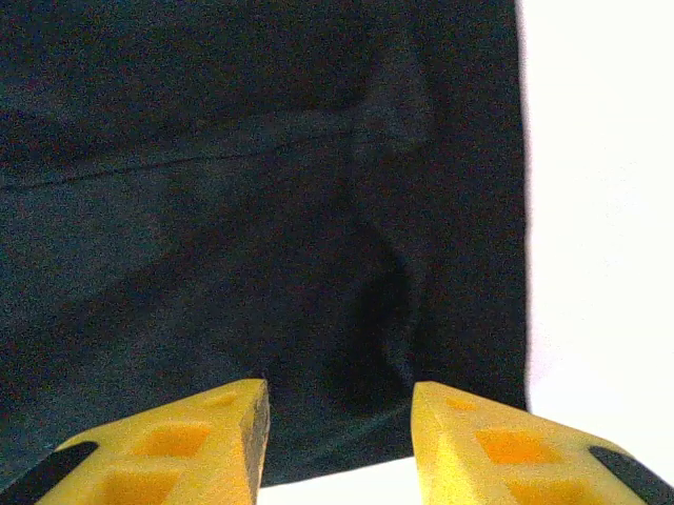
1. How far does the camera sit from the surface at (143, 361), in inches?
Maybe 5.7 in.
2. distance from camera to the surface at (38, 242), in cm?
The surface at (38, 242) sits about 13.8 cm away.
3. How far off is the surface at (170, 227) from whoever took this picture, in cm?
13.8 cm or so.
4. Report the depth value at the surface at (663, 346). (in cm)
About 15.8 cm from the camera.
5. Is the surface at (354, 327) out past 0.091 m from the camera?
yes
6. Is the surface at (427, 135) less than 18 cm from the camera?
yes
